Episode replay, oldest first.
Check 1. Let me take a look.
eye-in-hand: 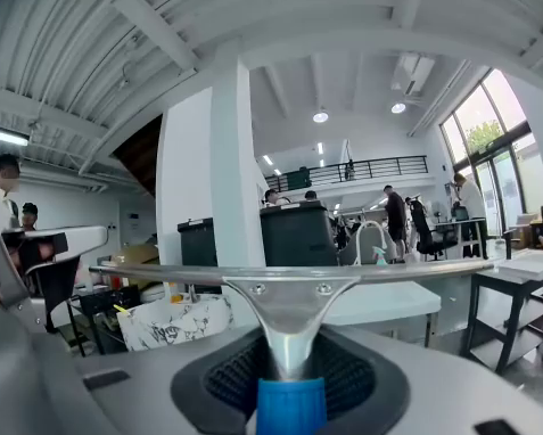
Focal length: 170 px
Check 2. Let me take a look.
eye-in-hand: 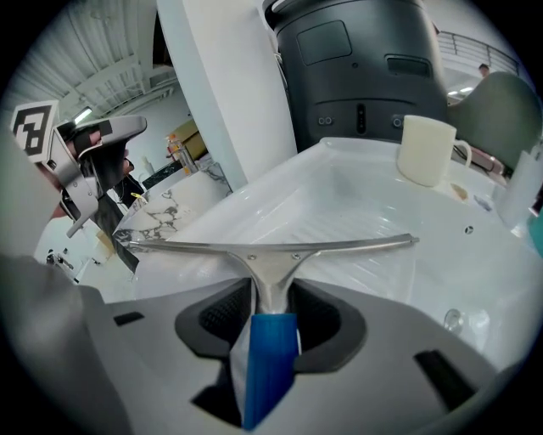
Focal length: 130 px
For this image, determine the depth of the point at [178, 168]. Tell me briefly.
Close to 104 centimeters.
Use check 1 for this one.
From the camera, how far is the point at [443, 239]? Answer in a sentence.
The depth is 175 centimeters.
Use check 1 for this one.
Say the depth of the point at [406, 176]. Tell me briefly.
500 centimeters.
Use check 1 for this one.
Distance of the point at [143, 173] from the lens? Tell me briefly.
About 260 centimeters from the camera.
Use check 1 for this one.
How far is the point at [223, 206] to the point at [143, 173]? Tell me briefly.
approx 257 centimeters
